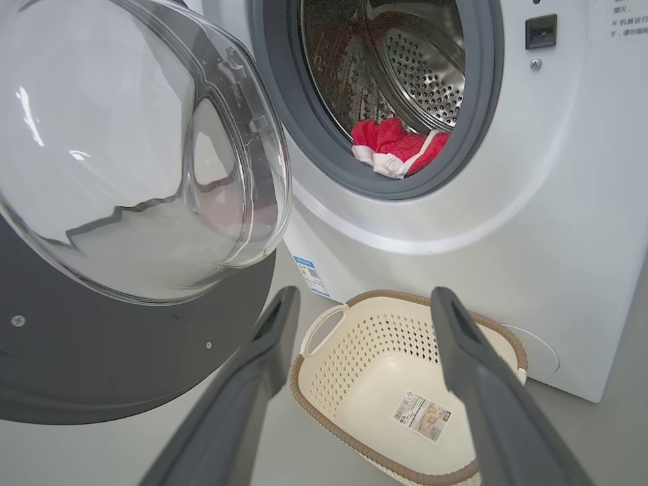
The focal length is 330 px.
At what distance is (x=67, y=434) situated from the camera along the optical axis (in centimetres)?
73.5

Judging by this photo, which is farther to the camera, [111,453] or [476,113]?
[111,453]

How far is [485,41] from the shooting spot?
0.849 ft

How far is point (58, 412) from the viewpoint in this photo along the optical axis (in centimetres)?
24.3

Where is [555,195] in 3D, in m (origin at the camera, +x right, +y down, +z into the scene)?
(0.207, -0.042, 0.277)

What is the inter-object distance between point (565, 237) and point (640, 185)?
7.8 centimetres

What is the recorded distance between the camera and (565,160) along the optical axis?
10.03 inches

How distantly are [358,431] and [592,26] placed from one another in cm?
54.2

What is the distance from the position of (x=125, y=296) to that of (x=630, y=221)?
16.62 inches

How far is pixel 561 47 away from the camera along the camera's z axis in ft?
0.741

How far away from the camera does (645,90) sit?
0.194m

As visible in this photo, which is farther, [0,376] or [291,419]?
[291,419]

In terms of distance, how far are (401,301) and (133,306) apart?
372 mm

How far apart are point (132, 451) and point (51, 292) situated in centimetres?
55.3

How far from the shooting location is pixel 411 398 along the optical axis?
1.674ft

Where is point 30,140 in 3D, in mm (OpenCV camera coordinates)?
(-197, -69, 233)

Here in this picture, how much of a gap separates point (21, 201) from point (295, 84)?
1.220ft

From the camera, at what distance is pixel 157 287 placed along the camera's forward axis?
0.995 ft

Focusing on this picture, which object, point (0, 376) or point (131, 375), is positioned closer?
point (0, 376)

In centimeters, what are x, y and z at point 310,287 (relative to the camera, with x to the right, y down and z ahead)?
(-3.0, 10.6, 79.2)

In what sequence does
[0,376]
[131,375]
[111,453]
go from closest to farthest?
[0,376], [131,375], [111,453]

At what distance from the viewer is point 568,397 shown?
1.427ft

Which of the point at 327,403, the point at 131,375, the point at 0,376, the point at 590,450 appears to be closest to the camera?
the point at 0,376
